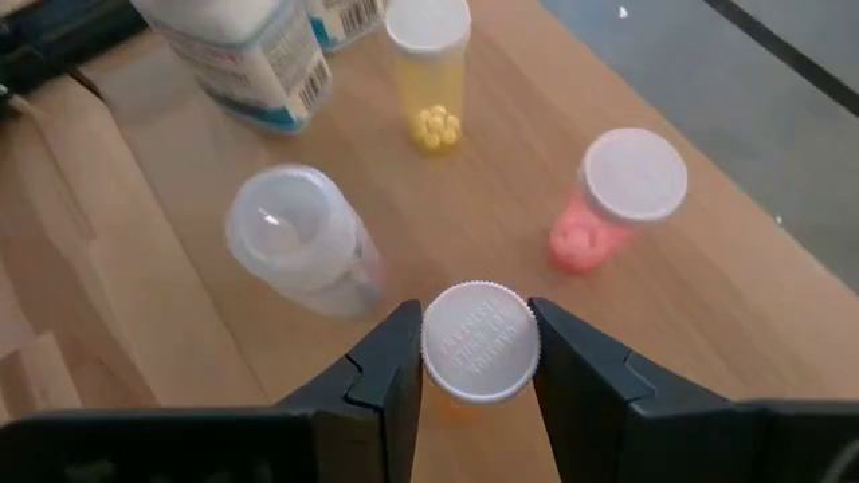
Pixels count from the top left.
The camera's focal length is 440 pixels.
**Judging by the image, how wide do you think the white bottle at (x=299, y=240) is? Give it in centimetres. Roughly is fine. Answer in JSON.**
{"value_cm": 3}

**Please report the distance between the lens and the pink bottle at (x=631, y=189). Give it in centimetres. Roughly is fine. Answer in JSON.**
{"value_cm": 11}

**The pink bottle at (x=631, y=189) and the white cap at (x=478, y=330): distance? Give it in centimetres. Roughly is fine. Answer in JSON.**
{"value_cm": 6}

